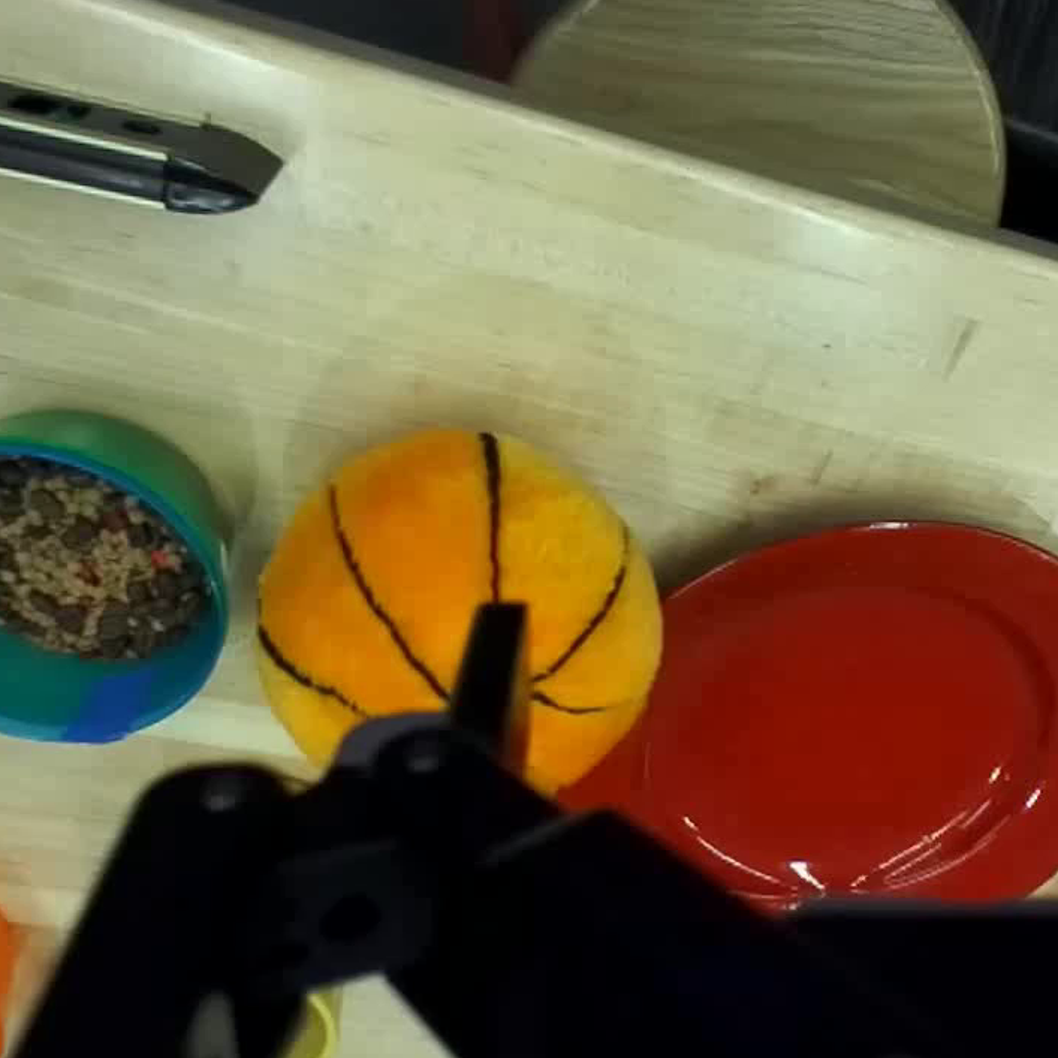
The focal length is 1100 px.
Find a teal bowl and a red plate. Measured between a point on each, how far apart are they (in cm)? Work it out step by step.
Teal bowl: pixel (35, 693), depth ≈ 39.6 cm
Red plate: pixel (873, 748), depth ≈ 49.9 cm
Offset across the image ≈ 32.7 cm
Depth offset = 49.9 - 39.6 = 10.3 cm
Straight-line distance = √(offset across the image² + depth offset²) = √(32.7² + 10.3²) = 34.3 cm
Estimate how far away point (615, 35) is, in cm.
69.4
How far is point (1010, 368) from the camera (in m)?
0.41
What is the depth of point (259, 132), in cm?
34.6
